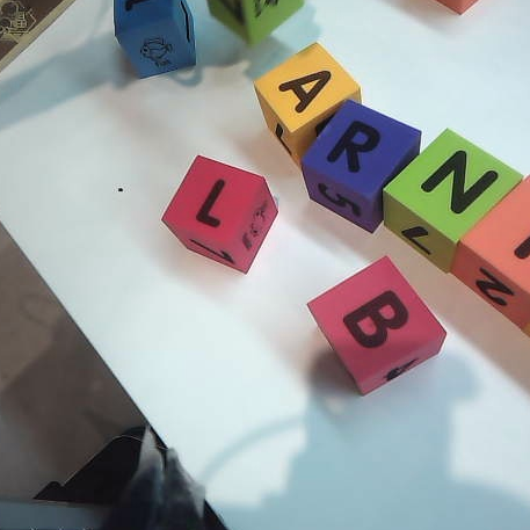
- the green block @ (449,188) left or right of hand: right
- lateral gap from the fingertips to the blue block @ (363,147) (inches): right: 3.7
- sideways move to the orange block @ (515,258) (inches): right: 6.2
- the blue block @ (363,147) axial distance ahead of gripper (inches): 9.5
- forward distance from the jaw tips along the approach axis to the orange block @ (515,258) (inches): 6.7
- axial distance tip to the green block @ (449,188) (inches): 8.2
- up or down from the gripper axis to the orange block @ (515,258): down
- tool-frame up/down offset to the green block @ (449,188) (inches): down: 1.3
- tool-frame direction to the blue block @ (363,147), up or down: down
